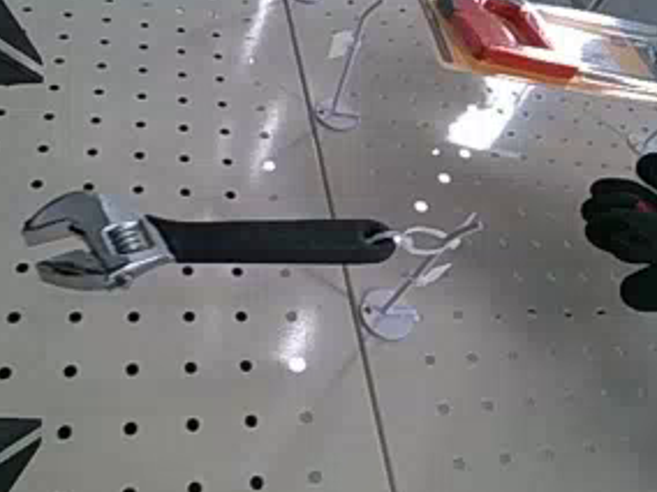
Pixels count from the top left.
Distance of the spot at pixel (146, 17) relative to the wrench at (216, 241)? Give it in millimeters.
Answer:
The wrench at (216, 241) and the spot at pixel (146, 17) are 292 millimeters apart.
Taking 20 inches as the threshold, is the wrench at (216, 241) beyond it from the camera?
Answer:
no
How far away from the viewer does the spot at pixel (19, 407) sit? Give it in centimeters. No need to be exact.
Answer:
The camera is separated from the spot at pixel (19, 407) by 21 centimeters.
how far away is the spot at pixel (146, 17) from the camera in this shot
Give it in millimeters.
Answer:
The spot at pixel (146, 17) has a depth from the camera of 398 millimeters.
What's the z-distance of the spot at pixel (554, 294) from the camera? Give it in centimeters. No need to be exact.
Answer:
The spot at pixel (554, 294) is at a depth of 37 centimeters.
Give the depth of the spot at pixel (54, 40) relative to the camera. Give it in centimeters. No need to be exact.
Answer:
The spot at pixel (54, 40) sits 35 centimeters from the camera.
